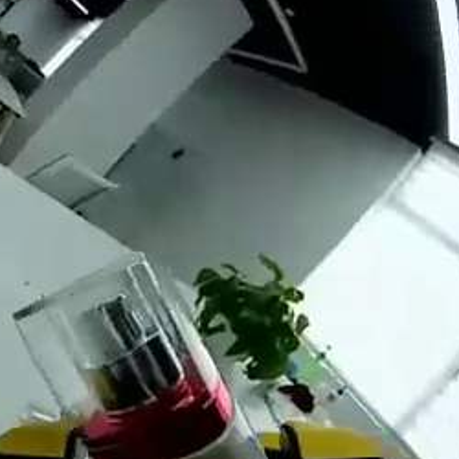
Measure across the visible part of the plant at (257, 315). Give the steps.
True size ≈ 35.0 cm
Endpoints: (208, 268), (294, 350)
Size in the image = sqrt((294 - 208)^2 + (350 - 268)^2) = 119 px
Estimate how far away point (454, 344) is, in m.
1.95
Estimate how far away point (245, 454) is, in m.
0.09
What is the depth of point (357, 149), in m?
2.80
